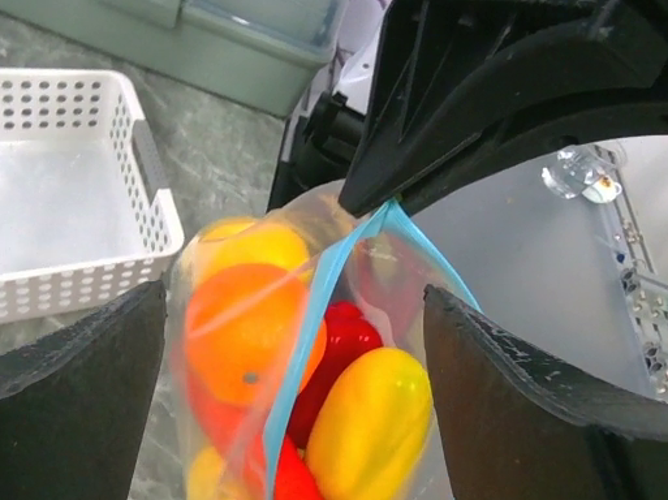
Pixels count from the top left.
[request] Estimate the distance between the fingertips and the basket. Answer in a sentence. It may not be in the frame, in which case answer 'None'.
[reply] It's 0.316 m.
